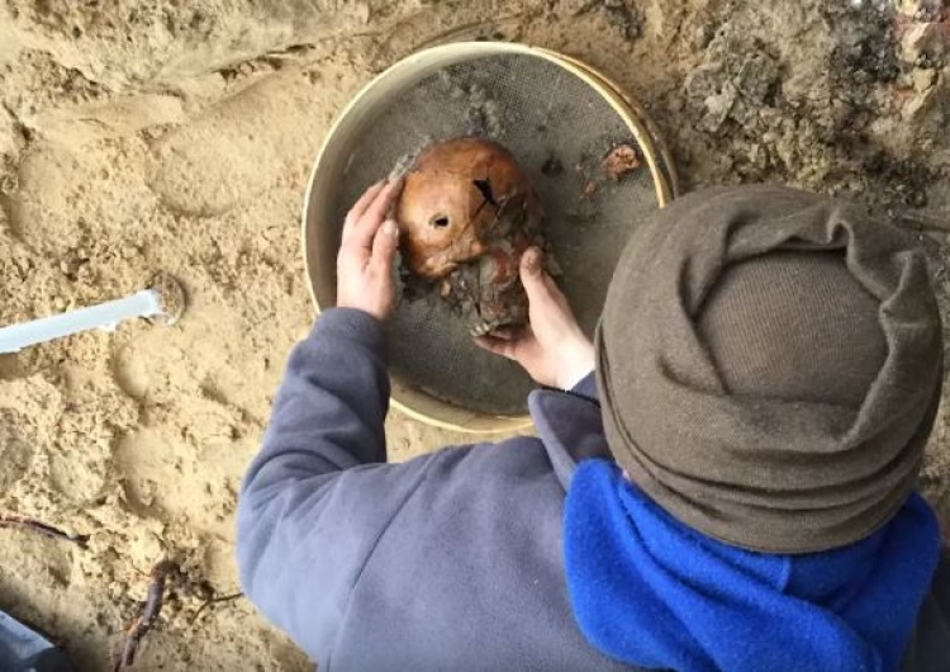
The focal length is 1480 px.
Q: Hey, how wide's the skull at (471, 230) in metres?
A: 0.14 metres
Q: Hey, how wide's the round sieve at (557, 168) in metres?
A: 0.41 metres
Q: Tell me the distance between the camera and the round sieve at (557, 168). Give it in metres.
A: 1.59 metres
